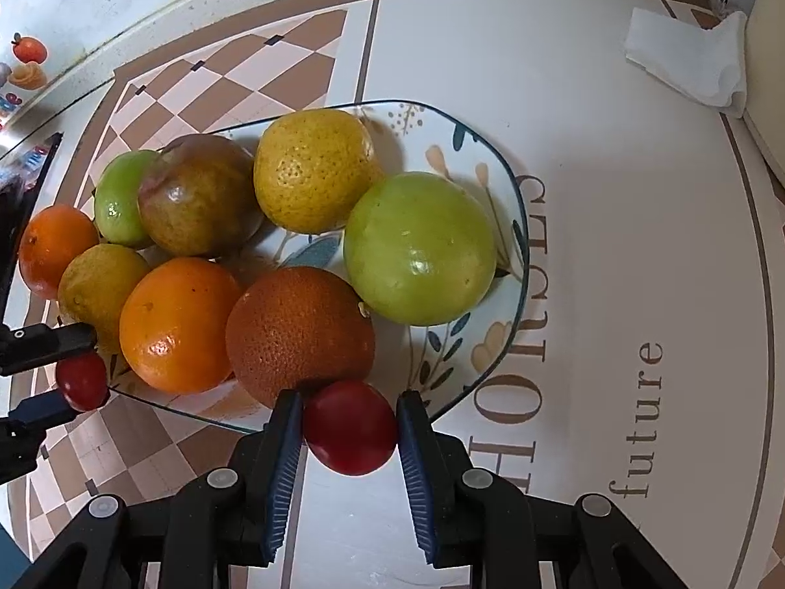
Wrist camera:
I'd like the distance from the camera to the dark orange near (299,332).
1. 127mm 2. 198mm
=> 1
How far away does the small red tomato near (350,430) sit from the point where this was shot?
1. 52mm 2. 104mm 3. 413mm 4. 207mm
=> 2
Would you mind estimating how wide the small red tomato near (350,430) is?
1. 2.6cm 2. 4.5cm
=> 1
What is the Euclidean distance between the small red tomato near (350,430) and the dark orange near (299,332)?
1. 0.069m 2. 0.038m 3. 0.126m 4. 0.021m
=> 2
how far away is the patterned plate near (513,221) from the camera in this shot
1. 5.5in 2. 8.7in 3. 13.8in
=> 1
